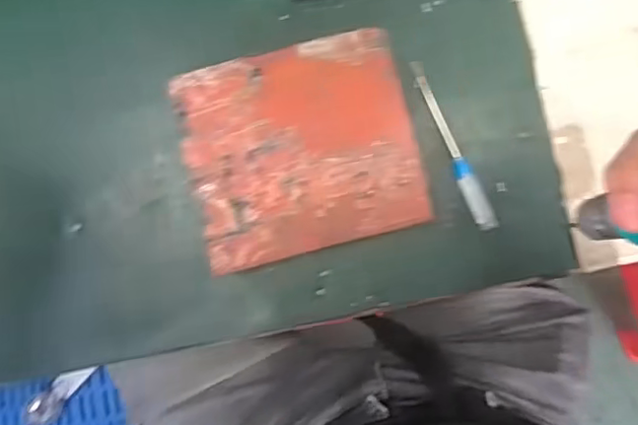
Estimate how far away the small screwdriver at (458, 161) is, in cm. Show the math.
Edge pixels: (410, 64), (492, 230)
Physical span across the view ≈ 12.9 cm
Apparent span = √((492 - 410)² + (230 - 64)²) = 185 px
Focal length ≈ 590 px
Distance from the camera = focal length · physical span / apparent span = 590 · 12.9 / 185 = 41.1 cm
